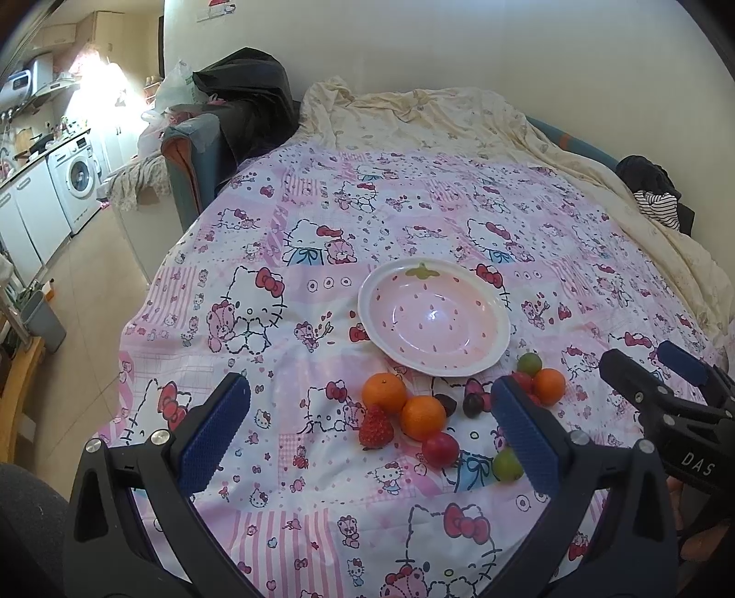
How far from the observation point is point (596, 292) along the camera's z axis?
0.396 m

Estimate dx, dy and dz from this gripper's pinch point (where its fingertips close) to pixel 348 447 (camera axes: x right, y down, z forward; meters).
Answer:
(-0.018, 0.103, 0.100)

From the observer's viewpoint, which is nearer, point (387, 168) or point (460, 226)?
point (460, 226)

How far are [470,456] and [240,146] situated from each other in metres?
0.929

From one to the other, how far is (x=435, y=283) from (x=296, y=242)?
22.4 cm

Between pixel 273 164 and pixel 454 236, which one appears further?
pixel 273 164

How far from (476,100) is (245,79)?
47.24 inches

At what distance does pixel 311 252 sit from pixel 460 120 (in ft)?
4.262

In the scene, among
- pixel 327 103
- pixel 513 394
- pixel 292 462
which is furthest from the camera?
pixel 327 103

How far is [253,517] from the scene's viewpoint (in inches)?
6.31

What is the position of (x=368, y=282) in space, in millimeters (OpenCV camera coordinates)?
(-1, -17, 371)

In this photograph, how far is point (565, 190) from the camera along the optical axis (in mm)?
768

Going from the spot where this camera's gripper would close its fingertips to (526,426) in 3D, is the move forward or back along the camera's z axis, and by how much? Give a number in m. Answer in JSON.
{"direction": "back", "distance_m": 0.057}

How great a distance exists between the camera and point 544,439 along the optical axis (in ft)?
0.206

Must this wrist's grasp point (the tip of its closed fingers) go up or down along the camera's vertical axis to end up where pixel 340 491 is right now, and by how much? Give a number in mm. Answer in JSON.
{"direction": "down", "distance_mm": 126}

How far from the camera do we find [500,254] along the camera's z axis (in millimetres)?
460

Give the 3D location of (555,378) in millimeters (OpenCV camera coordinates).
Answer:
(213, 95, 262)

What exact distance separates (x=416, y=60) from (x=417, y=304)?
1.572 metres

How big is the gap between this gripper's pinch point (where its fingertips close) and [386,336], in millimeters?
205

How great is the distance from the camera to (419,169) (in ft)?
2.372

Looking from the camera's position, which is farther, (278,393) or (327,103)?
(327,103)

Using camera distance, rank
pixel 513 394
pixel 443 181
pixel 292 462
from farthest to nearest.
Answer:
1. pixel 443 181
2. pixel 292 462
3. pixel 513 394

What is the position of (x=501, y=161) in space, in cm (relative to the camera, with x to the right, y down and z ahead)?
(52.6, -53.0, 94.5)

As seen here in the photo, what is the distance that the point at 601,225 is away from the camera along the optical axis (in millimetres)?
623

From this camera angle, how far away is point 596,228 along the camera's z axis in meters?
0.610

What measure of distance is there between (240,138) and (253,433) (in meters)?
0.833

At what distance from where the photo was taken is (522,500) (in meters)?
0.180
